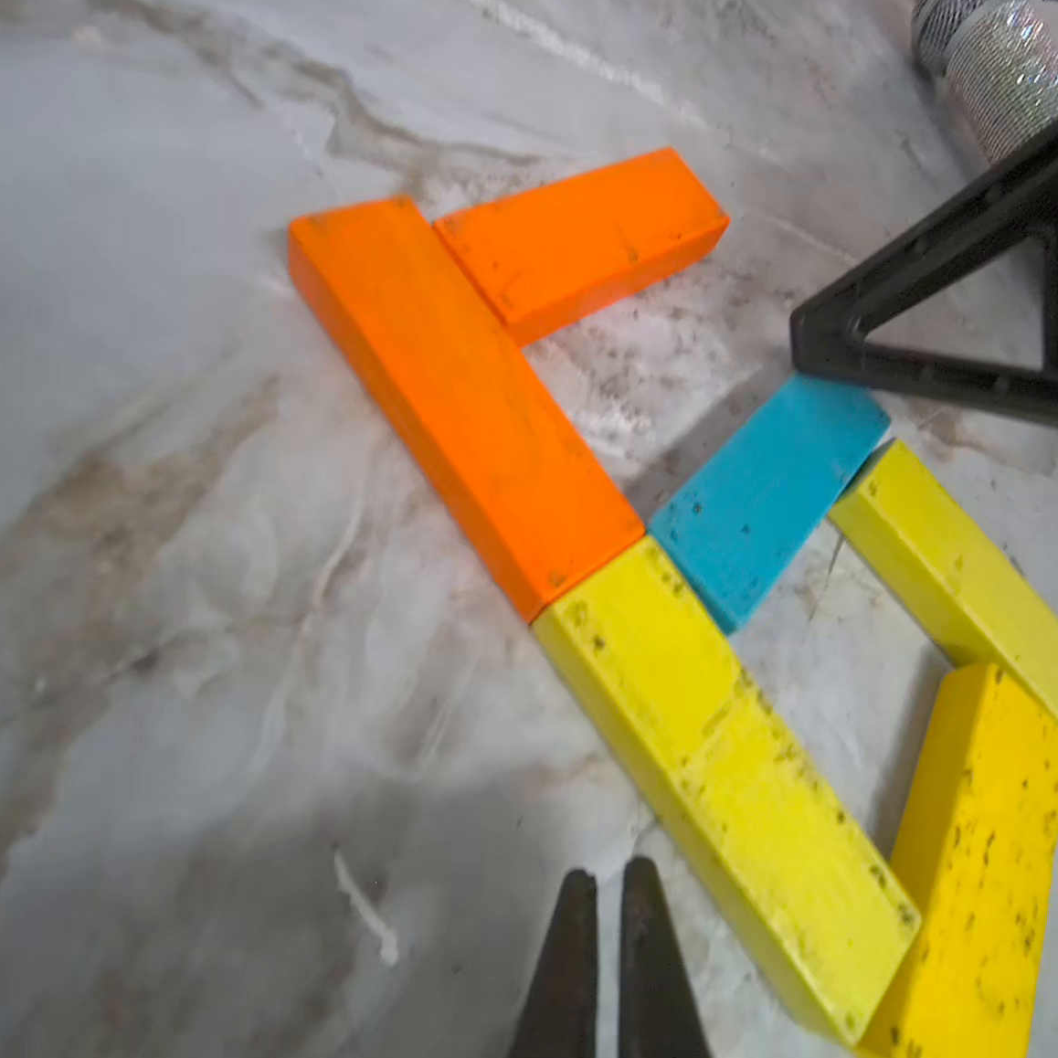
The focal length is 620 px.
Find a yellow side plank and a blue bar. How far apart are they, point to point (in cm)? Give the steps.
Yellow side plank: at (974, 589), depth ≈ 16.4 cm
Blue bar: at (763, 493), depth ≈ 14.6 cm
Difference in the image plane ≈ 6.6 cm
Depth difference = 16.4 − 14.6 = 1.8 cm
Straight-line distance = √(difference in the image plane² + depth difference²) = √(6.6² + 1.8²) = 6.8 cm
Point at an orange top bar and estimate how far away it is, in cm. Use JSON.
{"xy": [575, 238], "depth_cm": 15.3}
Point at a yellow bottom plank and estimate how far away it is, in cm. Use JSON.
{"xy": [974, 884], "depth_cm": 12.8}
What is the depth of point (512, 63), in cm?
19.2
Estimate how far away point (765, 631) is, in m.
0.150
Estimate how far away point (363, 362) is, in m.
0.125
